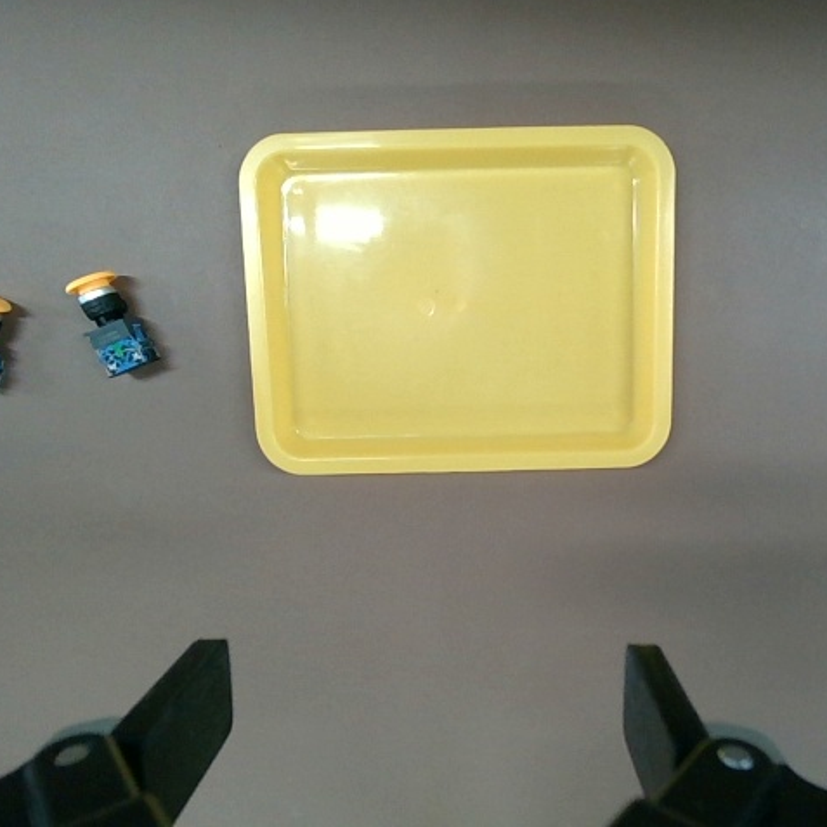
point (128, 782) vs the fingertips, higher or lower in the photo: lower
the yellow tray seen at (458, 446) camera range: 563 mm
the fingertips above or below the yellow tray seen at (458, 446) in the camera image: below
